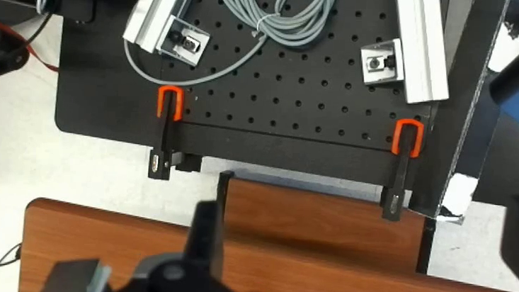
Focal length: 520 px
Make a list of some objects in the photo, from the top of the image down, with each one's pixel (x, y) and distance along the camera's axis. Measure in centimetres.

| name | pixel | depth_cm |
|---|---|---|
| small metal bracket | [183, 41] | 61.4 |
| small metal bracket | [381, 62] | 55.8 |
| orange and black clamp | [408, 138] | 55.8 |
| orange and black clamp | [164, 155] | 60.0 |

